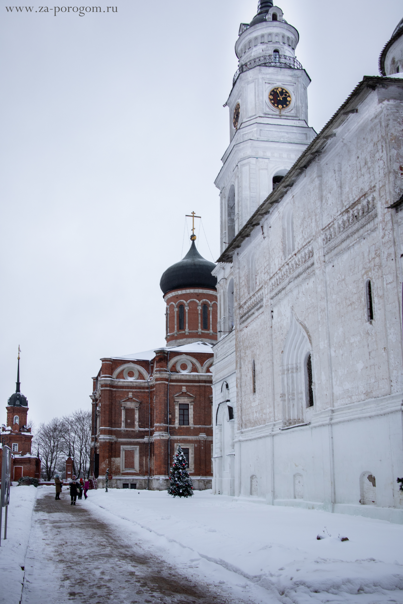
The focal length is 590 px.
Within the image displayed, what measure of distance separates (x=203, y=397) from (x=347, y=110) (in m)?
29.9

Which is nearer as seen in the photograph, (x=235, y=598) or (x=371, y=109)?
(x=235, y=598)

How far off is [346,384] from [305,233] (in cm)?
533

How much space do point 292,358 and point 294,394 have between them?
3.77 feet

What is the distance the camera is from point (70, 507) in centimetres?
2194

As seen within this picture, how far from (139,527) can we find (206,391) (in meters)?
29.0

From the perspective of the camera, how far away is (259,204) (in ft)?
87.4

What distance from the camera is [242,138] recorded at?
27531 mm

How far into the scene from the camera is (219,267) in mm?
29594

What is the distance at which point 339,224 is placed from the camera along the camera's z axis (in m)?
15.5

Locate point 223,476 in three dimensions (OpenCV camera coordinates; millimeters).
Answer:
(1007, 7892, 26438)

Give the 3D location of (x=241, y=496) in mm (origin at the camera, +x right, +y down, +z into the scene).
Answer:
(1495, 7208, 21641)

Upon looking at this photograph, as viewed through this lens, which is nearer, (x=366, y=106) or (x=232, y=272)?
(x=366, y=106)

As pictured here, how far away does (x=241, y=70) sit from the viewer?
28.9m

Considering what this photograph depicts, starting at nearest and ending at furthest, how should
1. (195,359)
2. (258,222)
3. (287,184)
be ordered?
(287,184) → (258,222) → (195,359)

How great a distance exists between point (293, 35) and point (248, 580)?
93.8ft

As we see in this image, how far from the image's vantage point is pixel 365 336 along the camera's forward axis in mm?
13672

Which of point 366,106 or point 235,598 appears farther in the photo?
point 366,106

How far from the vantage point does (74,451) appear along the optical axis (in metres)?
77.1

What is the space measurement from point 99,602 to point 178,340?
130 ft

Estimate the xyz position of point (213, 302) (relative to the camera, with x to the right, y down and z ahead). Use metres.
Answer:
(0.93, 0.02, 46.00)

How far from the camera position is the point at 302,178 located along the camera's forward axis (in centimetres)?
1800

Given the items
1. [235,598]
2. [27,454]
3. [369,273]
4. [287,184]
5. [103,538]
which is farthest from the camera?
[27,454]
